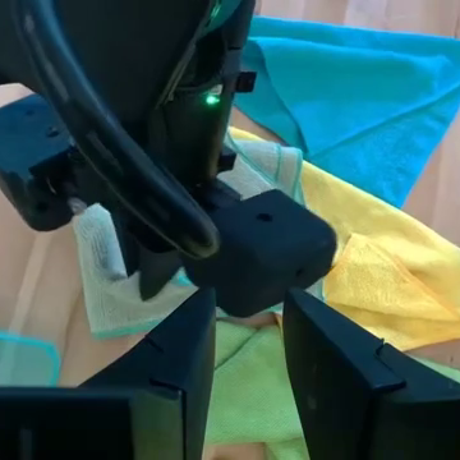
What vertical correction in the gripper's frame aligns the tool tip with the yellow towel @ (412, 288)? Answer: 128 millimetres down.
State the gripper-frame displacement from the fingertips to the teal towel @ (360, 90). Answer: 140 millimetres to the right; 50 millimetres up; 353 millimetres forward.
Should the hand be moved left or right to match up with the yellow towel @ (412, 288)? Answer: Right.
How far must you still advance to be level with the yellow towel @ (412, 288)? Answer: Roughly 259 millimetres.
